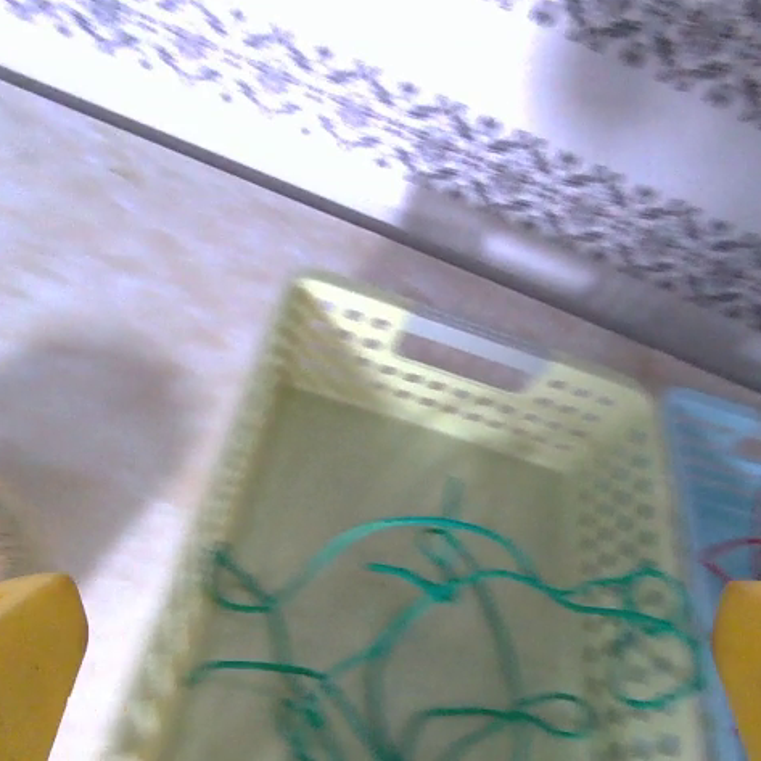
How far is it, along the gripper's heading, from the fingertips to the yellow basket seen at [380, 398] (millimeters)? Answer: 263
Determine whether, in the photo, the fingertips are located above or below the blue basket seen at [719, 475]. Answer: below
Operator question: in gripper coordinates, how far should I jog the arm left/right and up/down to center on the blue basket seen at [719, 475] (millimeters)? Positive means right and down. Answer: (201, 154)
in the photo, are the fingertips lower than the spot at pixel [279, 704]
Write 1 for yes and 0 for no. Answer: 0
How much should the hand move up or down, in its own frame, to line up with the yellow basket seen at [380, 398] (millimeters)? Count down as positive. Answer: 102
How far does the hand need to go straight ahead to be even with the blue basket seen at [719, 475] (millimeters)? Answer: 260
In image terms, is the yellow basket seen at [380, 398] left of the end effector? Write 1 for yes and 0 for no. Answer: 1
